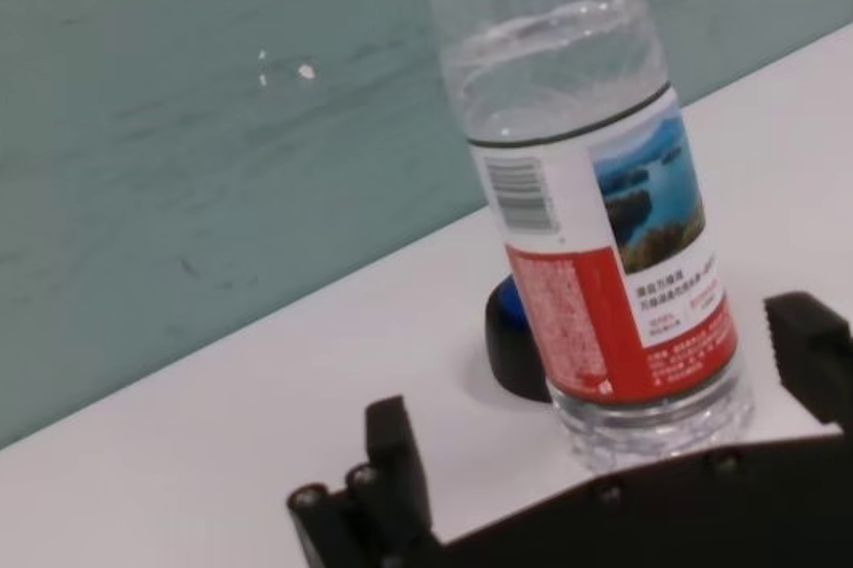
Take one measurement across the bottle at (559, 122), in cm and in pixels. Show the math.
Physical size ≈ 6.1 cm
Edge pixels: (472, 148), (672, 90)
Size in the image = sqrt((672 - 472)^2 + (148 - 90)^2) = 208 px
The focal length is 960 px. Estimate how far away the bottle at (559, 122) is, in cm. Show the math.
Depth = focal length * physical size / size in the image = 960 * 6.1 / 208 = 28.2 cm
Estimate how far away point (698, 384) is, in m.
0.300
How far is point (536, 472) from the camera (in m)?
0.345
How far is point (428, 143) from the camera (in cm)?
60.0
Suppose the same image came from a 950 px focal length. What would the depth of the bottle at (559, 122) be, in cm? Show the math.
Depth = focal length * physical size / size in the image = 950 * 6.1 / 208 = 27.9 cm
